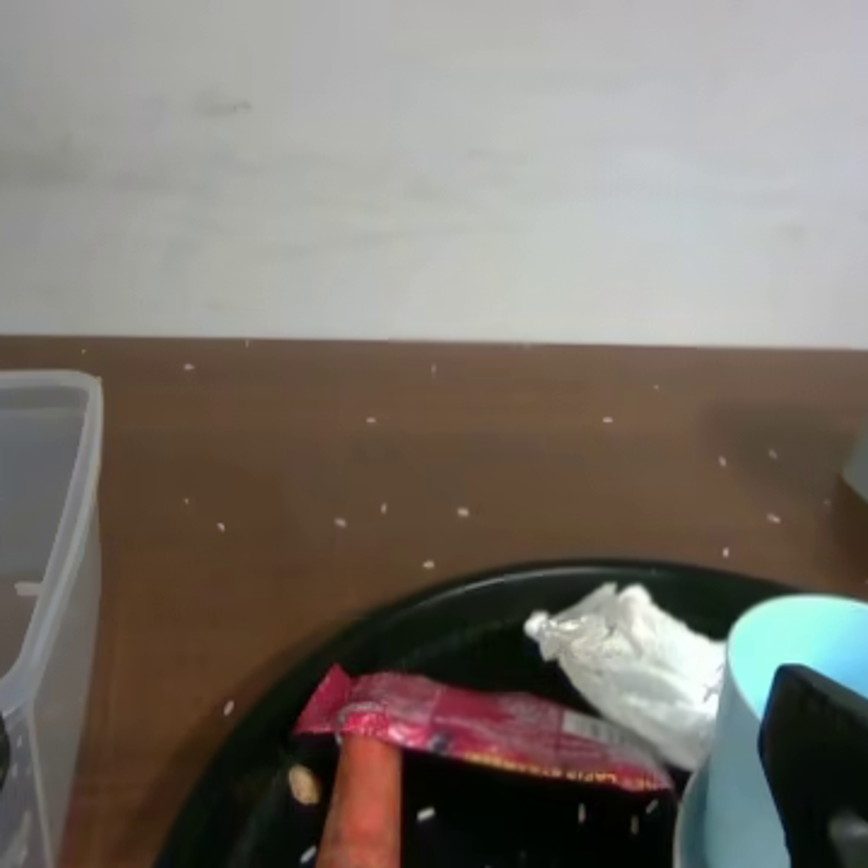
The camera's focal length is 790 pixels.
> Work out how far the gripper fingertips are from the red wrapper located at (502,731). Use a full sentence.
The distance separating the red wrapper located at (502,731) from the fingertips is 185 mm.
> How far does the hand have to reach forward to get level with the light-blue cup located at (847,637)? Use a full sentence.
Depth-wise, along the approach, the light-blue cup located at (847,637) lies in front of the fingers by 114 mm.
> distance left right from fingers to the light-blue cup located at (847,637)? Use a full sentence.
The left/right displacement of the light-blue cup located at (847,637) relative to the tool tip is 139 mm to the right.
> Distance, please: fingertips to the shallow black tray located at (449,637). Use a full sentence.
Measured at the fingertips, my distance to the shallow black tray located at (449,637) is 249 mm.
